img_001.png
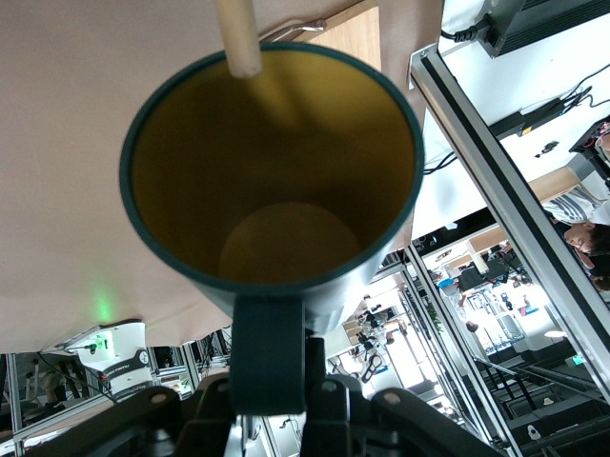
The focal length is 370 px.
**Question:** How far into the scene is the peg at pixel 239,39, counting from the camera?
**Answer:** 0.100m

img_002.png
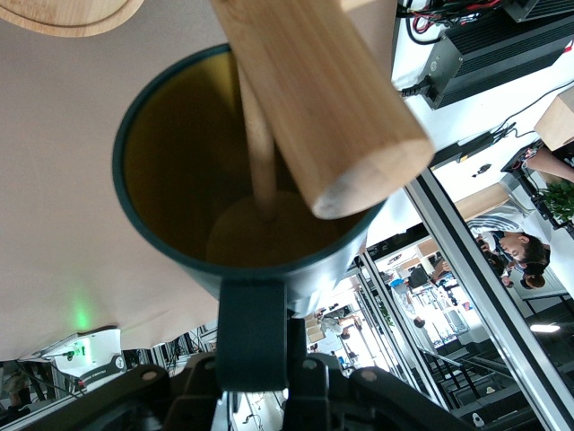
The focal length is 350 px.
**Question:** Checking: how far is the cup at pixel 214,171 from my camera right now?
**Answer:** 0.149m

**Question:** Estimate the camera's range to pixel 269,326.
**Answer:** 0.091m

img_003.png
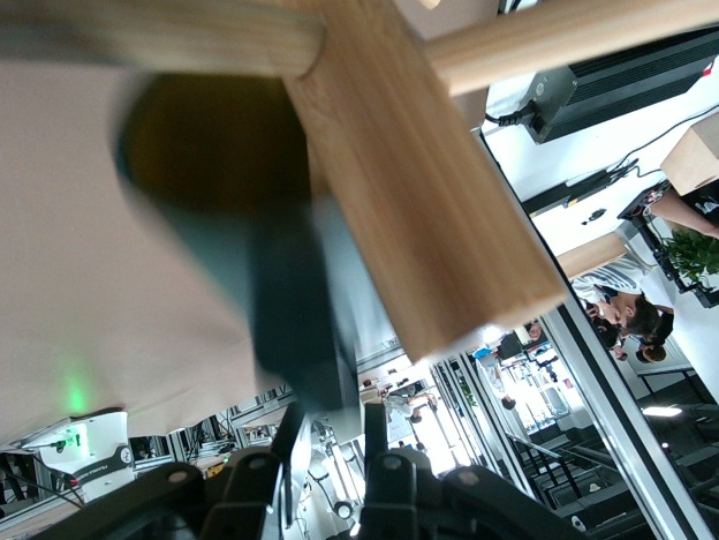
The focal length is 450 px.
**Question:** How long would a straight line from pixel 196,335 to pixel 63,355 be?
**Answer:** 0.226m

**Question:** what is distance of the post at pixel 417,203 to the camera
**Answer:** 0.063m

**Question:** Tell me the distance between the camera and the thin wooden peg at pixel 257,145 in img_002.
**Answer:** 0.108m

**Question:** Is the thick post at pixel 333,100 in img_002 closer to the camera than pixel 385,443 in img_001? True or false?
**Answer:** True

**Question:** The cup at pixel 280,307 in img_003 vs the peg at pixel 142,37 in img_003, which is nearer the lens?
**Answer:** The peg

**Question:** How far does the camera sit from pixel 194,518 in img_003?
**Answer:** 0.107m

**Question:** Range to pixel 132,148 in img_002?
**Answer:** 0.104m

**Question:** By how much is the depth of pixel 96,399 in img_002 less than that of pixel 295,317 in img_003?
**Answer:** 0.028m

